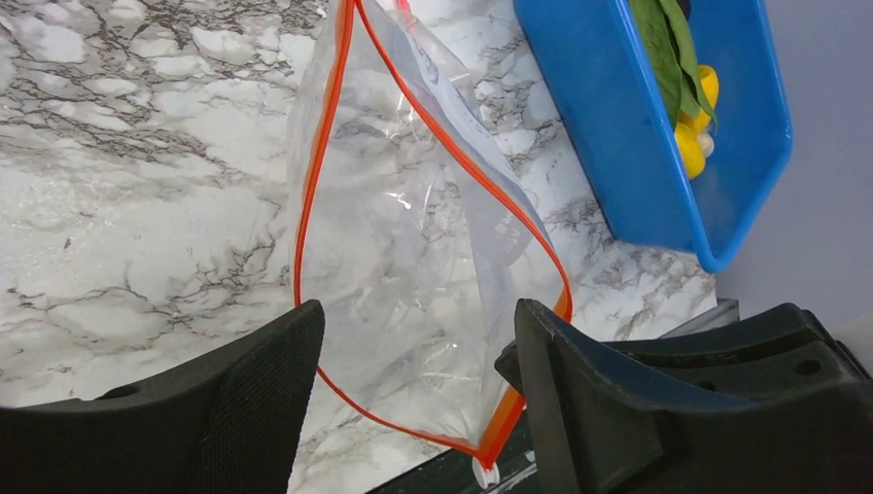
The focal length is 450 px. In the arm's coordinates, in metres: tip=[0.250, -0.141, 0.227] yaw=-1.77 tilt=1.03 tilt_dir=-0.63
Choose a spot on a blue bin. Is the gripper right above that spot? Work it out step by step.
Blue bin: at (668, 211)
Where the gripper would land: (256, 283)
Offset right in the image: about 0.389 m
Offset up in the image: about 0.070 m
Image right, in the arm's axes = (cos(yaw), sin(yaw)) = (cos(-1.77), sin(-1.77)) = (-0.198, -0.980)
Image up, in the arm's axes = (-sin(yaw), cos(yaw)) = (0.980, -0.198)
Move = offset right * image right + offset up * image up = 0.389 * (-0.198, -0.980) + 0.070 * (0.980, -0.198) = (-0.008, -0.395) m
Goal = tip + move = (0.250, -0.141) + (-0.008, -0.395) = (0.242, -0.536) m
Distance to move = sqrt((-0.008)^2 + (-0.395)^2) = 0.395 m
Lined up (within 0.02 m)? 0.395 >= 0.02, so no
